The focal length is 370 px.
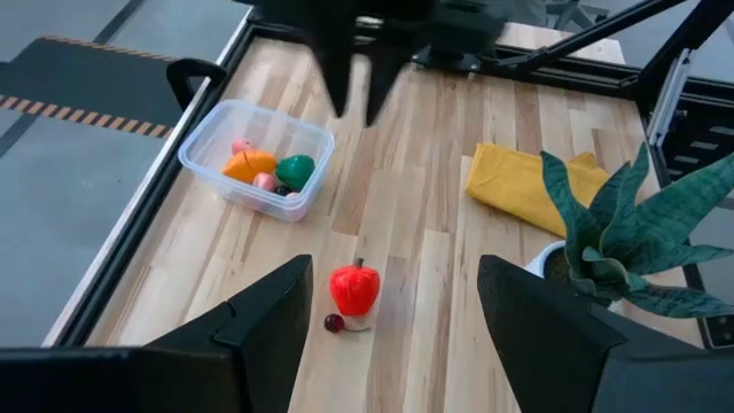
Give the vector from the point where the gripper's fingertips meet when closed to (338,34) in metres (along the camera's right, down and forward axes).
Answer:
(-0.026, -0.112, 0.088)

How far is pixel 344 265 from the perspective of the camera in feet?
1.57

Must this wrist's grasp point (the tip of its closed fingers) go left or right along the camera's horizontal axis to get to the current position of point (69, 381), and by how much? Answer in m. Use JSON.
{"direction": "left", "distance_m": 0.039}

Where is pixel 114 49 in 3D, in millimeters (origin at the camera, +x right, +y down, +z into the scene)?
(-1357, -849, 1953)

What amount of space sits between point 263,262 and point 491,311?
0.41 metres

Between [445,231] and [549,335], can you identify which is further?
[445,231]

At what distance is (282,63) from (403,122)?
248mm

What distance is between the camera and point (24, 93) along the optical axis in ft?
5.76

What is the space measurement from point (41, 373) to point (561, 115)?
741mm

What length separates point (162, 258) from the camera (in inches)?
18.27

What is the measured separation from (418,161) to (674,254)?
1.129 feet

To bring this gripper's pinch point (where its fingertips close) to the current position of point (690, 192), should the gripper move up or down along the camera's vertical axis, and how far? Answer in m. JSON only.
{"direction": "up", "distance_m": 0.034}

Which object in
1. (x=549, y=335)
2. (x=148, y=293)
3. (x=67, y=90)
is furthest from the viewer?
(x=67, y=90)

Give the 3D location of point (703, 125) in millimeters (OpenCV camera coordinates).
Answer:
(614, -154, 675)

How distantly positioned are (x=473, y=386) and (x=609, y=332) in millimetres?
402

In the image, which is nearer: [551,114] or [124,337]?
[124,337]

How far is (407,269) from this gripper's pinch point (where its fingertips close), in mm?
379

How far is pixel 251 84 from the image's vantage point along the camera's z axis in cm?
63.6

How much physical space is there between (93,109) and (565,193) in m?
2.08

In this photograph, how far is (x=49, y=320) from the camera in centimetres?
127.5

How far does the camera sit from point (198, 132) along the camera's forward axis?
475 millimetres

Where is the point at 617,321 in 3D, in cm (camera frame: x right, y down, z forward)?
(4.5, 2.0, 6.7)

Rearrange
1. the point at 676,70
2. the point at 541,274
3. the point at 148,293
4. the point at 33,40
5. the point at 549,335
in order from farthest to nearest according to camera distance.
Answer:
the point at 33,40 → the point at 676,70 → the point at 148,293 → the point at 541,274 → the point at 549,335

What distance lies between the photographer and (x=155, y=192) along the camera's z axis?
50.6 cm

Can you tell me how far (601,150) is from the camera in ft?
2.01

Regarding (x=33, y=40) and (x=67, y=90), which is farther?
(x=33, y=40)

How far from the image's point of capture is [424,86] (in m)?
0.67
